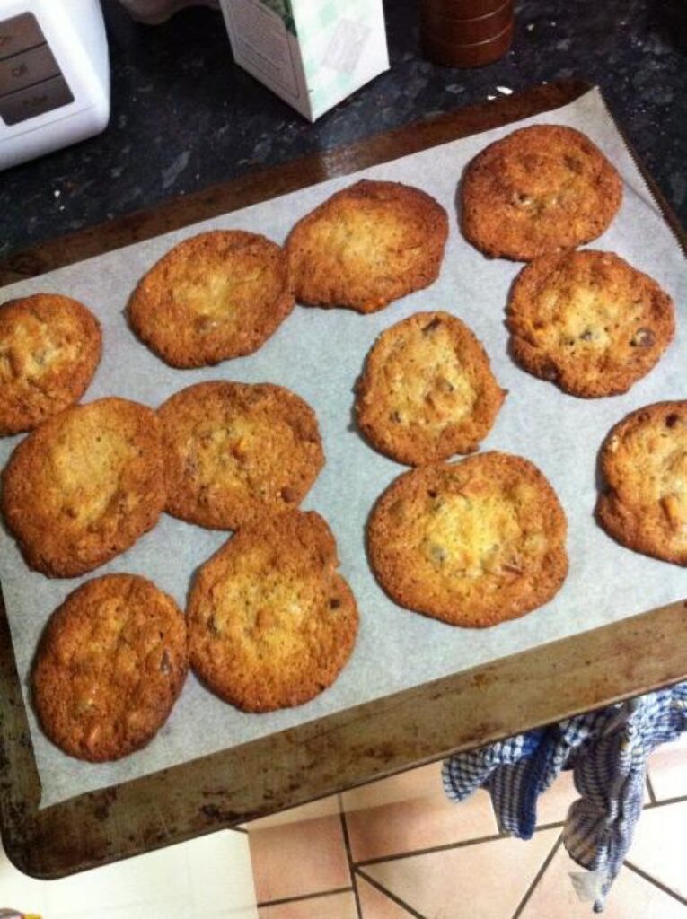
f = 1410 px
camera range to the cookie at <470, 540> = 67.3 centimetres.
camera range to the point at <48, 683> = 66.2 centimetres.
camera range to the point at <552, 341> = 69.8 centimetres.
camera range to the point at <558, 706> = 63.1 centimetres.
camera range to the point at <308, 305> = 72.7 centimetres.
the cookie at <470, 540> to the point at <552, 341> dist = 10.9 centimetres.
